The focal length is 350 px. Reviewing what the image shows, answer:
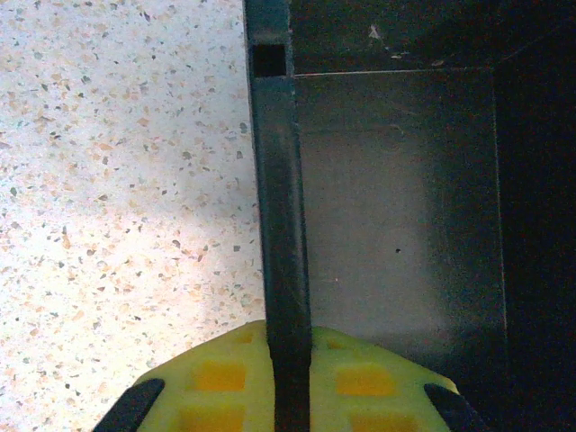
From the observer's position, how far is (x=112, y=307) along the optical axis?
5.85 inches

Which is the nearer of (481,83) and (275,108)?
(275,108)

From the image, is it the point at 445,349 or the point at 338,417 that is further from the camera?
the point at 445,349

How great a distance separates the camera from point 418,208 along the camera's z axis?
0.151m

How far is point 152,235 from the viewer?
14.9 cm

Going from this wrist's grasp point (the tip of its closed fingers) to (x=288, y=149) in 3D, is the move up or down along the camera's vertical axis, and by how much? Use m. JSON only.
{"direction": "up", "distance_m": 0.048}

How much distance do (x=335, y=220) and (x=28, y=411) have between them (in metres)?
0.153

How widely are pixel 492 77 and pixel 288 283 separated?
13.9 centimetres

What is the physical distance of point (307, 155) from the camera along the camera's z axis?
0.147m

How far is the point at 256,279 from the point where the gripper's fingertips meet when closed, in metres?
0.062

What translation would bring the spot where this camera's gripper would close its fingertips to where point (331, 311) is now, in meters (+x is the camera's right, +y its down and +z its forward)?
(0.018, 0.008, 0.059)

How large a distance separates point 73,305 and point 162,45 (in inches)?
4.58

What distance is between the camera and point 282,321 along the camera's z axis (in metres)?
0.075

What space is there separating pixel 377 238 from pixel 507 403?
94 millimetres

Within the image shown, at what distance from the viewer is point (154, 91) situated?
147mm

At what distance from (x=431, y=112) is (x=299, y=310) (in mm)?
115

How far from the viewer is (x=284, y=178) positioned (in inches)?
2.87

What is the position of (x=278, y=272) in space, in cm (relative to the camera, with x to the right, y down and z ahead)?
(-0.2, 1.2, 7.4)

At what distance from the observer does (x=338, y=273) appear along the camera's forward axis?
0.151m

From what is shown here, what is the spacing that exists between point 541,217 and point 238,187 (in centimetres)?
12.3

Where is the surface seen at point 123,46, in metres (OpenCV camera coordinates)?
(-0.069, -0.071, 0.146)

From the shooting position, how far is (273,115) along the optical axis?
0.236 ft

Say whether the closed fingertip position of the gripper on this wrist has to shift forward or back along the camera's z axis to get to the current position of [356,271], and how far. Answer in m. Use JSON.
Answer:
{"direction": "forward", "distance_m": 0.058}

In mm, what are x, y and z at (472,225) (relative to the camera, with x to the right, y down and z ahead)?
(82, 4, 154)
